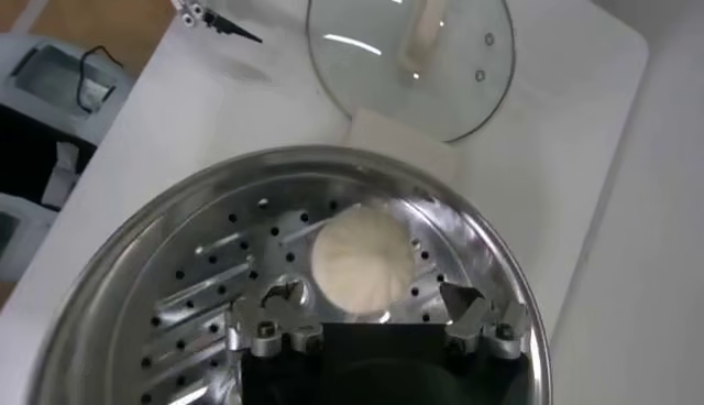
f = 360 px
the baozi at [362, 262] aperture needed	7 centimeters
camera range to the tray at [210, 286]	26 centimeters
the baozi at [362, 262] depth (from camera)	24 centimeters
